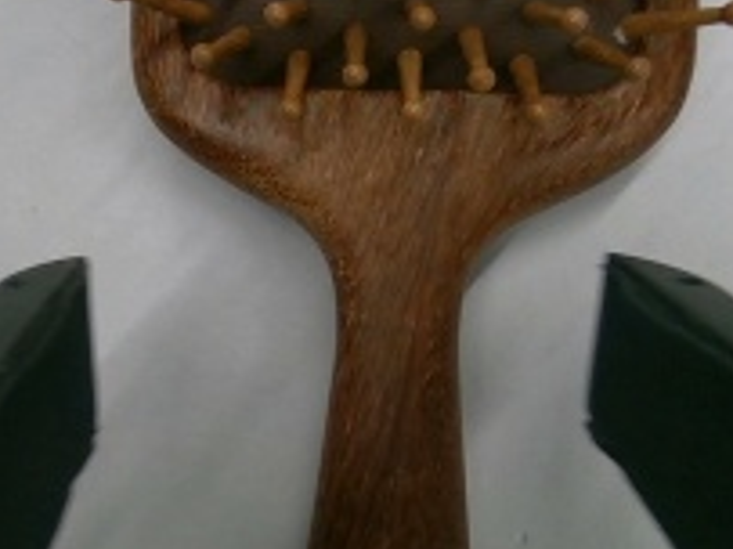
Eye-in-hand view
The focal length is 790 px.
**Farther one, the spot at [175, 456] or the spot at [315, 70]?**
spot at [175, 456]

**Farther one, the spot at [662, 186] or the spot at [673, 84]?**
spot at [662, 186]

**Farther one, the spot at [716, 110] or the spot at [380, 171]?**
spot at [716, 110]

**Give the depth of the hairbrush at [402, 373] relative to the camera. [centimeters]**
10.6

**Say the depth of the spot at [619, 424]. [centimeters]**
9.4

